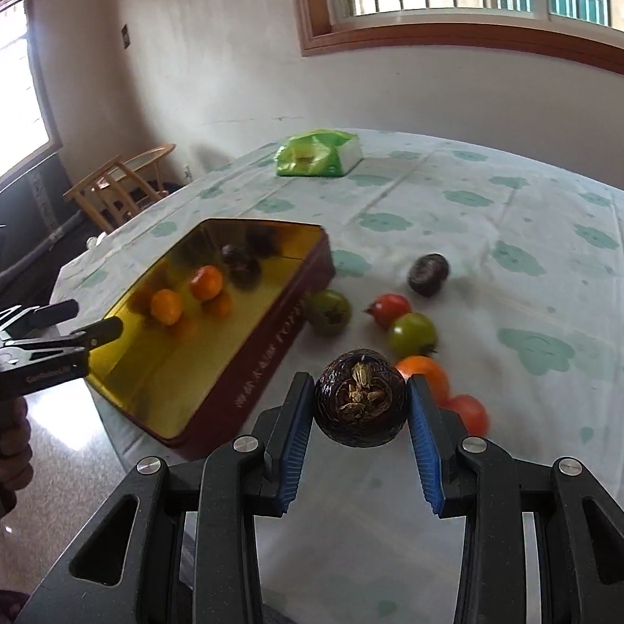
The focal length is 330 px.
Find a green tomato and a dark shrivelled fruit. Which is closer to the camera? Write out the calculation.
Green tomato: pixel (411, 334), depth ~ 23.0 cm
Dark shrivelled fruit: pixel (361, 396), depth ~ 10.6 cm
Compare the depths: 10.6 < 23.0
Closer to the camera: dark shrivelled fruit
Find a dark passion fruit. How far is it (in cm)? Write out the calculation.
Position in the image: (429, 273)
Endpoints: (417, 292), (439, 254)
Size in the image = sqrt((439 - 417)**2 + (292 - 254)**2) = 44 px
Real size ~ 4.1 cm
Depth = focal length * real size / size in the image = 330 * 4.1 / 44 = 30.7 cm
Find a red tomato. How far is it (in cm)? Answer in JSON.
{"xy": [470, 408], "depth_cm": 18.3}
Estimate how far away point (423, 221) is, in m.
0.39
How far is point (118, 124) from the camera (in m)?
1.97
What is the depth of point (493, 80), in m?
0.65
